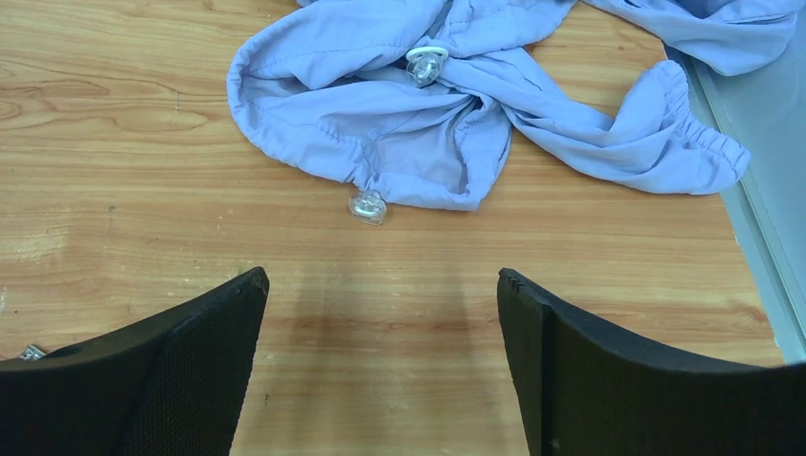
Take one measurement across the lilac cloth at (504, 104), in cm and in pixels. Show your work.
Real size ~ 25.3 cm
Edges: (230, 104), (687, 104)
Size in pixels = 687 - 230 = 457 px
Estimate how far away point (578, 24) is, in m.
0.279
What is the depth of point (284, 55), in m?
0.204
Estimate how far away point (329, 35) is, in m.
0.202
